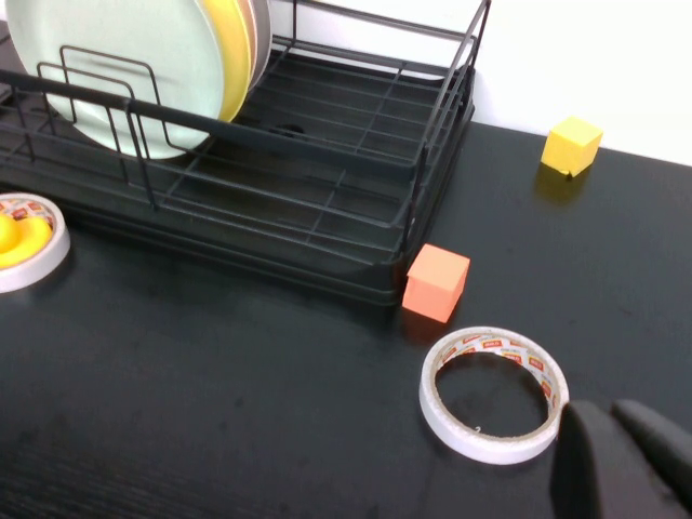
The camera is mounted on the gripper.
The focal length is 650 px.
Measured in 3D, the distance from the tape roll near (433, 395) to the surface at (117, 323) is 0.236 metres.
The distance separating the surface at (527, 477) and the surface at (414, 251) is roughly 0.193 metres.
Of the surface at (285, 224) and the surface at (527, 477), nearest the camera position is the surface at (527, 477).
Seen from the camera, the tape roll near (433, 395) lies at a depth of 0.436 metres.
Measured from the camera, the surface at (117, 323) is 0.487 metres away.
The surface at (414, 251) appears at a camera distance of 0.528 metres.
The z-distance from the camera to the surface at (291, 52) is 0.744 metres.
